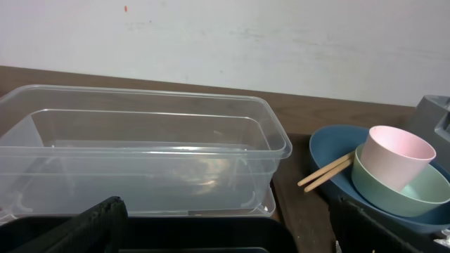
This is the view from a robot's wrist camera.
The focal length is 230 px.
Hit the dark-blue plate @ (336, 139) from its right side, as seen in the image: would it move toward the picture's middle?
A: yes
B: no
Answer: A: yes
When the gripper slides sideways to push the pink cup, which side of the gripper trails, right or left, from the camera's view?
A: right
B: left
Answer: B: left
